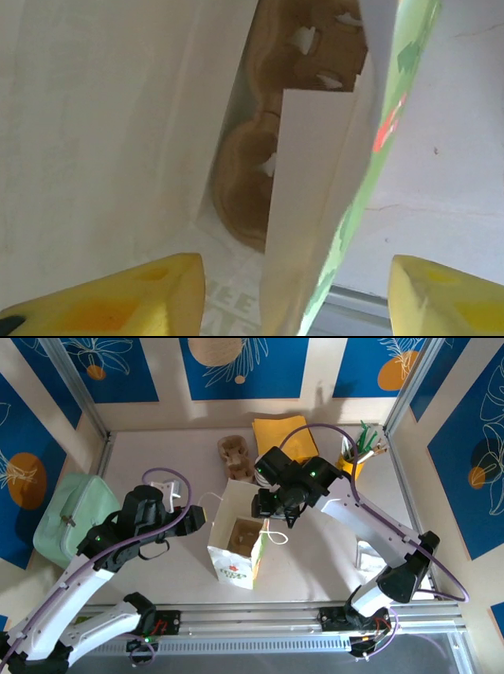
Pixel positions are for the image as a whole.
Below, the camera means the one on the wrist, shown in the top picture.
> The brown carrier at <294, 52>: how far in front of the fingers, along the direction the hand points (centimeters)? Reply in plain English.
Projected onto the approach axis, the distance from the fingertips to the brown carrier at <294, 52> comes to 24.0 centimeters.
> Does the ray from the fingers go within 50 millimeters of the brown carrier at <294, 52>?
Yes.
